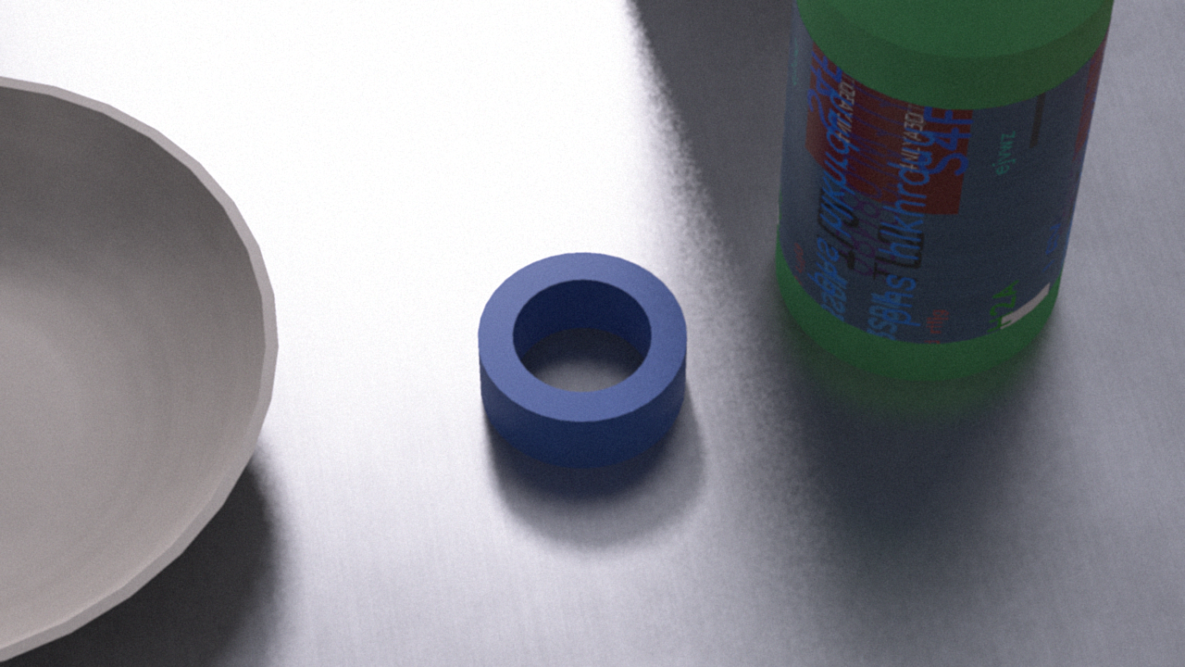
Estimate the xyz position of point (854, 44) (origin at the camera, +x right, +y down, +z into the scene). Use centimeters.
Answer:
(5.4, -6.0, 66.3)

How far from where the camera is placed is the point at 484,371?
28.56 inches

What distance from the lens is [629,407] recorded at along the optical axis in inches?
28.25

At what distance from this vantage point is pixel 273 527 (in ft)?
2.367

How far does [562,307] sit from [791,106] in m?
0.078

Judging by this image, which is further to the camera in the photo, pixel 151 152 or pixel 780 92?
pixel 780 92

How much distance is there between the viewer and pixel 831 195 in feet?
2.314

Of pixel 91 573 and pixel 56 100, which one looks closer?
pixel 91 573

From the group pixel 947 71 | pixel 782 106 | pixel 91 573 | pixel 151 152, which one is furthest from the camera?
pixel 782 106

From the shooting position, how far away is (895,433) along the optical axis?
28.99 inches

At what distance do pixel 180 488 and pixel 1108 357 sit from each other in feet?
0.719

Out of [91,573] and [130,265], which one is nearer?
[91,573]

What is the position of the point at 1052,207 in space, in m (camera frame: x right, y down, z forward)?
(0.102, -0.028, 0.708)

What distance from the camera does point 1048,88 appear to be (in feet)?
2.191

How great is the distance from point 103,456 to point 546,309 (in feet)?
0.354

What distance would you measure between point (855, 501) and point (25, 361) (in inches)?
7.72

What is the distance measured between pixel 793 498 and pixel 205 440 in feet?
0.440

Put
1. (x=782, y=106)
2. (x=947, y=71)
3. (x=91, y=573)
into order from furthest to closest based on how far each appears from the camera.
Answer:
(x=782, y=106) → (x=91, y=573) → (x=947, y=71)

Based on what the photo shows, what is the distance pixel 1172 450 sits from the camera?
0.733 m

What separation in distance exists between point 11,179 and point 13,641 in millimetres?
133

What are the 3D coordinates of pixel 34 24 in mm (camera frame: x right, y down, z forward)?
(-142, -79, 812)

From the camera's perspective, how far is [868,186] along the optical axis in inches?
27.32

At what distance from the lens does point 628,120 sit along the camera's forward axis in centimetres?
79.2
